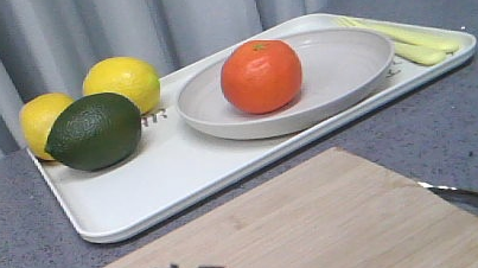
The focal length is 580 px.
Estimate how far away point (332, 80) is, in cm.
53.9
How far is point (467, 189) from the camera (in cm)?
35.0
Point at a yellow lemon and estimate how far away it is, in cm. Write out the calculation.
Position in the image: (129, 77)
Edges: (89, 70), (159, 92)
Size in the image = √((159 − 89)² + (92 − 70)²) = 73 px
True size ≈ 7.4 cm
Depth = focal length × true size / size in the image = 580 × 7.4 / 73 = 58.8 cm
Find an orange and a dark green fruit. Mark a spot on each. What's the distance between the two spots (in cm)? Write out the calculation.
Orange: at (261, 75), depth ≈ 48.3 cm
Dark green fruit: at (95, 134), depth ≈ 48.7 cm
Gap in the image plane ≈ 14.7 cm
Depth gap = 48.7 − 48.3 = 0.4 cm
Straight-line distance = √(gap in the image plane² + depth gap²) = √(14.7² + 0.4²) = 14.7 cm
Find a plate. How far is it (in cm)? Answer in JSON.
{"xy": [345, 61], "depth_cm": 56.1}
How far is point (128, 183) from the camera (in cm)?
48.4
